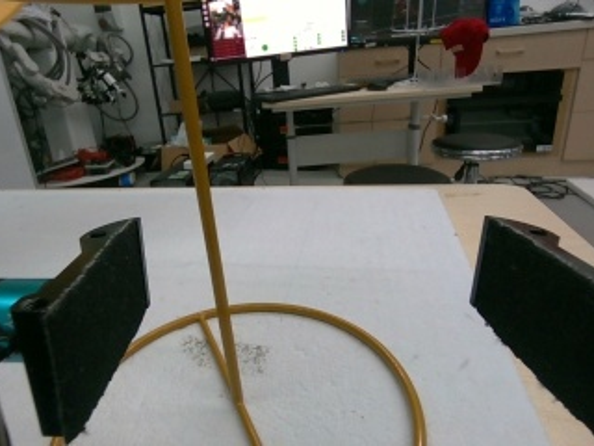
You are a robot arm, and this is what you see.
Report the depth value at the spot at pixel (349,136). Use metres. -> Roughly 1.915 metres.
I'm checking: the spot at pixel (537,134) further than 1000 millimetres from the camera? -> Yes.
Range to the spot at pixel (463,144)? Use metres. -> Roughly 1.562 metres.
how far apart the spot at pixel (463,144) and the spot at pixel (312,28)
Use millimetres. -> Roughly 764 millimetres.
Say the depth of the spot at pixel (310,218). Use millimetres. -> Roughly 398 millimetres.
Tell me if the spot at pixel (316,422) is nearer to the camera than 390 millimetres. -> Yes.
